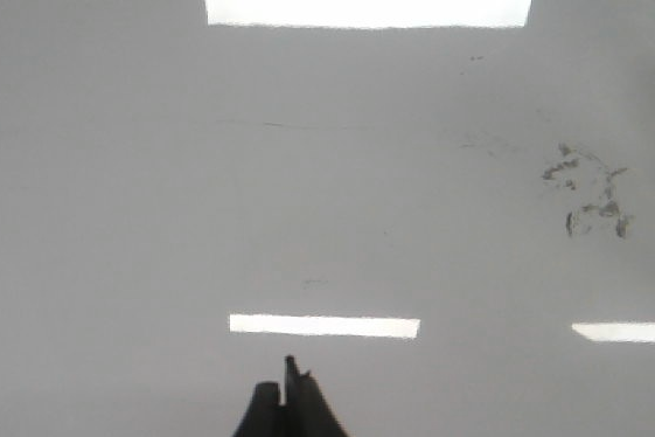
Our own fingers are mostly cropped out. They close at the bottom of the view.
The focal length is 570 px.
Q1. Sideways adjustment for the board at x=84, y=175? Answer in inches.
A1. Best guess: 4.9 in to the left.

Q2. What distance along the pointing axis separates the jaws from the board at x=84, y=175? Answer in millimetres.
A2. The board at x=84, y=175: 254 mm.

